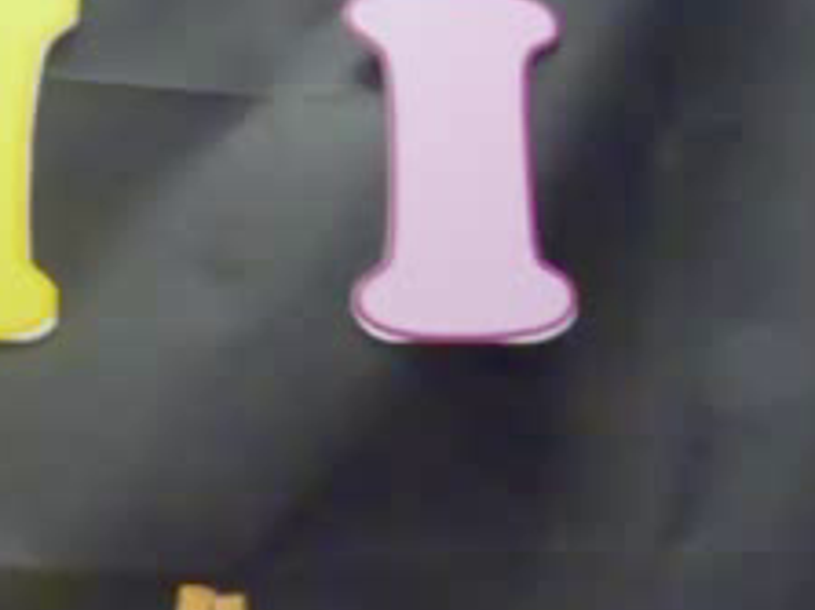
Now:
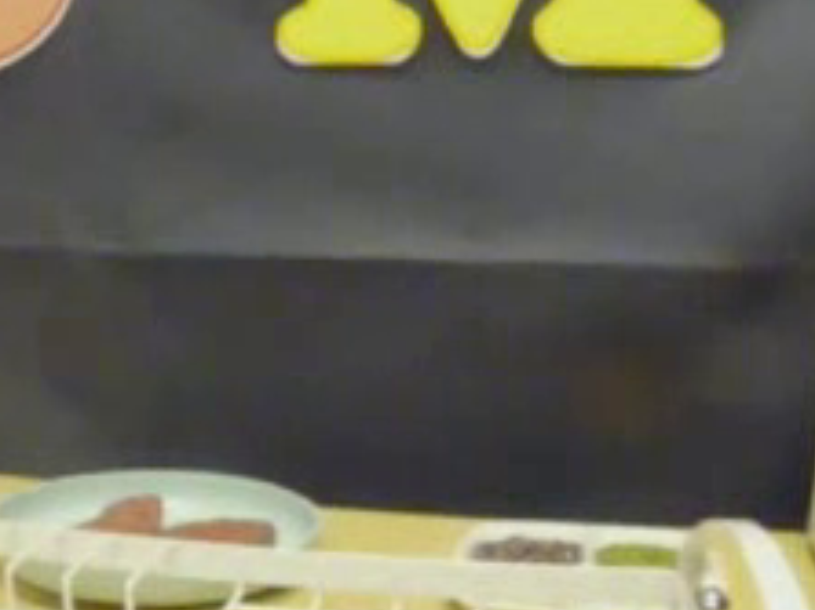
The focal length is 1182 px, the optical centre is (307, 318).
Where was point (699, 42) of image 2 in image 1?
[29, 310]
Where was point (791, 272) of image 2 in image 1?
[109, 575]
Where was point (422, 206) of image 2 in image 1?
out of view
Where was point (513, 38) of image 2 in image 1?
out of view
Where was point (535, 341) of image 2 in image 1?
out of view
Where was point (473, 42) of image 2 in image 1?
out of view
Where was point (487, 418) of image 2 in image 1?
out of view
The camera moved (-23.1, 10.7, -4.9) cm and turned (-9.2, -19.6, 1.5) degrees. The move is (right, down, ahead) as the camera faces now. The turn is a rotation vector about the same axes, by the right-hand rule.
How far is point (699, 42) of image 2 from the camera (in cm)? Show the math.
Match in image 1: (29, 310)
Lens distortion: too large to triangulate
Depth by eye ≈ 87.0 cm
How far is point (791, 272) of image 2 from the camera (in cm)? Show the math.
Match in image 1: (109, 575)
Lens distortion: too large to triangulate
Depth by eye ≈ 86.0 cm
